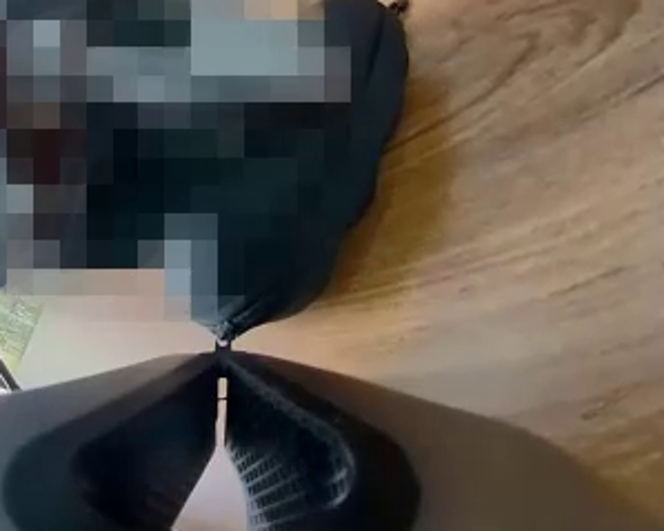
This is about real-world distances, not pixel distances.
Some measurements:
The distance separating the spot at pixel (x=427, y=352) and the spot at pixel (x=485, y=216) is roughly 4.6 cm.
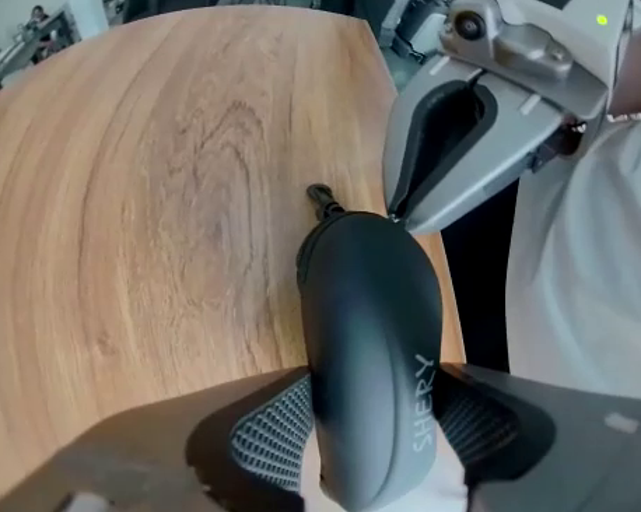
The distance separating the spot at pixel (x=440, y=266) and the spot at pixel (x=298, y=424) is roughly 15.9 cm.
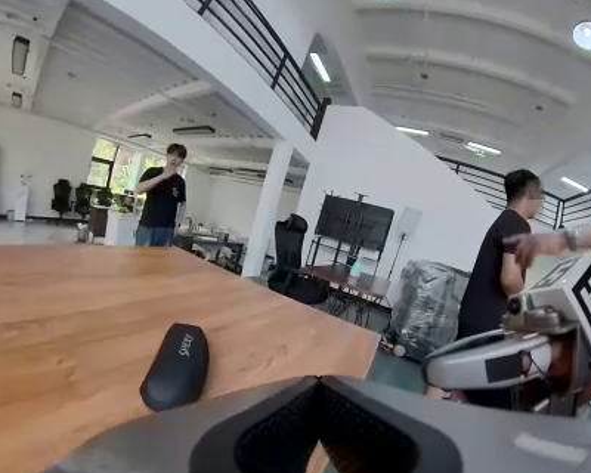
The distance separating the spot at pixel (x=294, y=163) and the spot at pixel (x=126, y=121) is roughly 340.7 cm.
